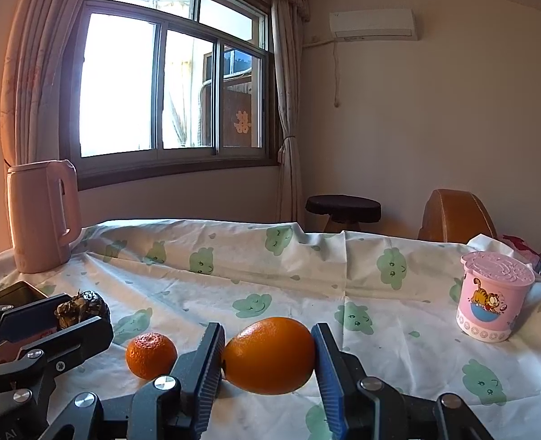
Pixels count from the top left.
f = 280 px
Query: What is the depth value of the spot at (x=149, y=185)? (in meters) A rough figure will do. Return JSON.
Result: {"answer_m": 1.43}
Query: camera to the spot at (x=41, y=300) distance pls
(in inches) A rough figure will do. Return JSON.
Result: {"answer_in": 5}
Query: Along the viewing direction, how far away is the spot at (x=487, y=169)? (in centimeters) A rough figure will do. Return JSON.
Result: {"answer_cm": 175}
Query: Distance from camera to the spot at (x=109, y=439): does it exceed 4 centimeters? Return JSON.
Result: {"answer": true}
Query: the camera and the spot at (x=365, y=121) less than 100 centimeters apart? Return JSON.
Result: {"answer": false}
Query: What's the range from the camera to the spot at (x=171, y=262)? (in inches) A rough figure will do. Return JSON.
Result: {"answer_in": 17}
